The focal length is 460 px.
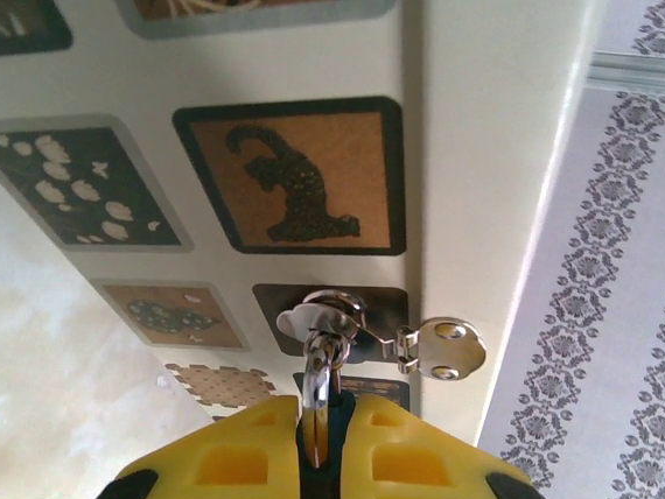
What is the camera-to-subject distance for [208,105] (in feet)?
0.174

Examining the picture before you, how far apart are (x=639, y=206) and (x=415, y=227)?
0.738m

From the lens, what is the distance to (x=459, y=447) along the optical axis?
0.071 m

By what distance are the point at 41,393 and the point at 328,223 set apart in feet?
0.486

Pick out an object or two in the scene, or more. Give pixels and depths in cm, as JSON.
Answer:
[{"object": "metal hasp", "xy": [447, 348], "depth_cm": 7.8}]

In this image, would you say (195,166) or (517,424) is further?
(517,424)

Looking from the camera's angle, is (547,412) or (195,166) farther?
(547,412)

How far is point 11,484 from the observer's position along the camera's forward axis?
0.156 m

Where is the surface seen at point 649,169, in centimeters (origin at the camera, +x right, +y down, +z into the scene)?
(45.4, -11.5, 66.9)

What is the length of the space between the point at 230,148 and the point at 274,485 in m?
0.044

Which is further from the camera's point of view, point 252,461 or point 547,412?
point 547,412

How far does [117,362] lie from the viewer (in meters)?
0.185

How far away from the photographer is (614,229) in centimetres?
66.6

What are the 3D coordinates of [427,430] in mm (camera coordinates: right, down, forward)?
(16, 30, 77)

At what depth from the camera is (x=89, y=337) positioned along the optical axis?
0.553ft

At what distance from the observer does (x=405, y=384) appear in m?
0.093

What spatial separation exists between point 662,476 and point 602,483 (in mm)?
67

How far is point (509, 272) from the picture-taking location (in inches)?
2.51
